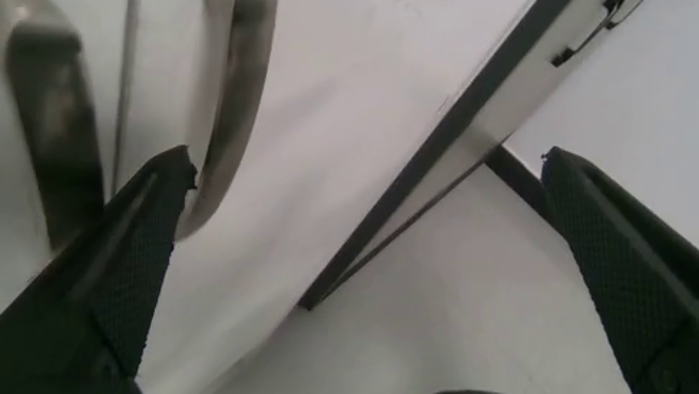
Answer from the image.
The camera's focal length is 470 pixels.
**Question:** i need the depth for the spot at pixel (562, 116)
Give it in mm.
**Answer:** 1077 mm.

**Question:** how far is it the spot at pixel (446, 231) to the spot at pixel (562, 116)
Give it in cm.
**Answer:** 37.7 cm.

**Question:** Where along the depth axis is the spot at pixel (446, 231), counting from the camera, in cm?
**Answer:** 106.0 cm.

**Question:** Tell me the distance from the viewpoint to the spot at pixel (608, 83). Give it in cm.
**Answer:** 99.4 cm.

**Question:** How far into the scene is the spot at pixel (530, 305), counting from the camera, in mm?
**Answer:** 1052 mm.

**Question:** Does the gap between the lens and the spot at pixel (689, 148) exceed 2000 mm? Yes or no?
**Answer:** No.

